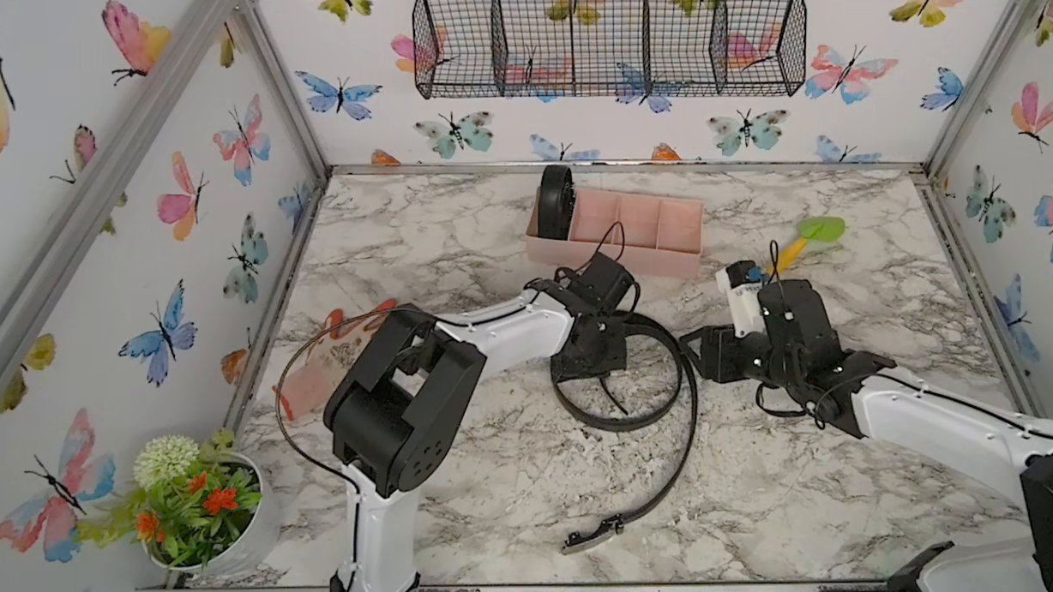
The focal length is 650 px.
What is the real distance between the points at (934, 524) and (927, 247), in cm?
47.3
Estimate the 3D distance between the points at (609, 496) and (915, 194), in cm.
79.2
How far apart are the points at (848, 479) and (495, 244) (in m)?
0.653
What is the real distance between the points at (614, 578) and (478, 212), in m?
0.638
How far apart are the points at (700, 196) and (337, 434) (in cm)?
81.1
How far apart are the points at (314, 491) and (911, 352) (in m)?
0.882
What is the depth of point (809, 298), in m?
0.680
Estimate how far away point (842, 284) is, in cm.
106.9
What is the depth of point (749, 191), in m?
1.202
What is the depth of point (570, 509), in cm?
84.4
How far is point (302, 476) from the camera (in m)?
0.871
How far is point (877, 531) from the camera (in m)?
0.828
